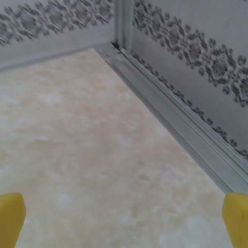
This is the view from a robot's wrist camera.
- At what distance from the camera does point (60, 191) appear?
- Around 25.8 cm.
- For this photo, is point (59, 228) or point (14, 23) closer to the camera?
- Point (59, 228).
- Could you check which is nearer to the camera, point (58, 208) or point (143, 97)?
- Point (58, 208).
